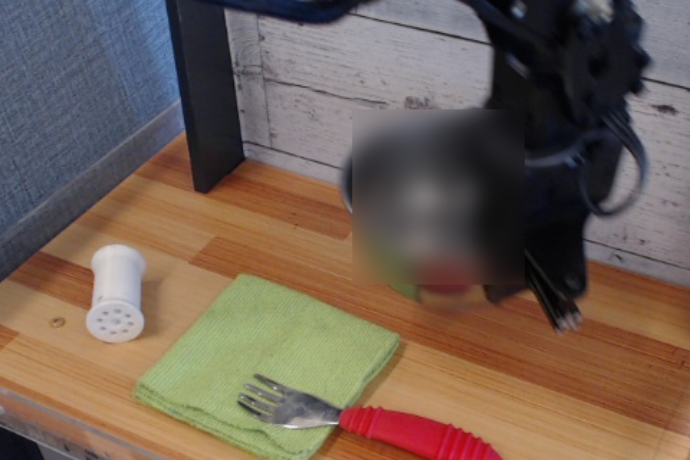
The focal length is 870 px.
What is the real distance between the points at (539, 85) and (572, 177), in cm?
6.0
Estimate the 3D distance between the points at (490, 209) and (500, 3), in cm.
13.2
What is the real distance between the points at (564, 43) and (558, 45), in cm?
0.2
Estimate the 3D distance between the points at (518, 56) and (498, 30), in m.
0.018
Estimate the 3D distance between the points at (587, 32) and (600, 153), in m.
0.080
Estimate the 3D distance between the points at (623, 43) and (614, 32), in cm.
1.0
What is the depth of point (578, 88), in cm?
27.5
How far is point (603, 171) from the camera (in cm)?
34.0
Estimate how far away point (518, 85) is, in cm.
29.3
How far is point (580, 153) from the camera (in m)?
0.323
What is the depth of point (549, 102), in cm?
28.8
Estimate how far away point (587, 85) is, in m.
0.278
